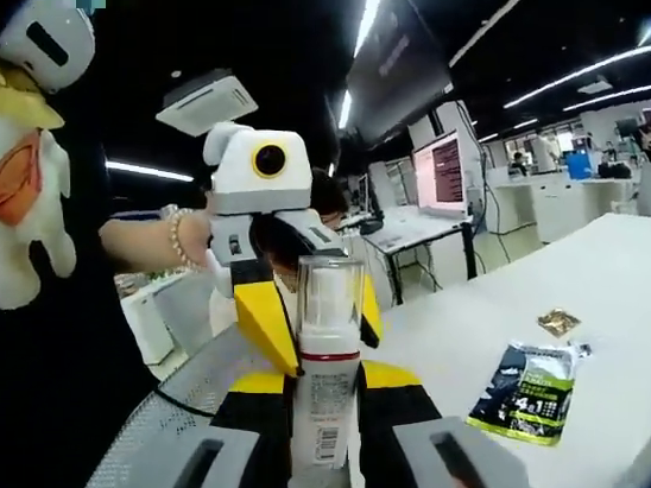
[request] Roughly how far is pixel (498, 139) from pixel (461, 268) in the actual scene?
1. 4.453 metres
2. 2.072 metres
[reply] 1.
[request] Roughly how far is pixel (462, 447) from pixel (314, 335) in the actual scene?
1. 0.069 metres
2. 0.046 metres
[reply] 1.
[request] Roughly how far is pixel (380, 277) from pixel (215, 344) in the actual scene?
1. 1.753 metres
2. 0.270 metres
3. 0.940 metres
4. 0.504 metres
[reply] 1.
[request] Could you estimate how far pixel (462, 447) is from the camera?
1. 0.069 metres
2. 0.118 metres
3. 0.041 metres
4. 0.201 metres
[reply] 3.
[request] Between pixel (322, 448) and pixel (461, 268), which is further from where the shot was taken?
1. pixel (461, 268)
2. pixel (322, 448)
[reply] 1.
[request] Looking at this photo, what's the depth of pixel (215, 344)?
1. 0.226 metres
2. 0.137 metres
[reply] 1.
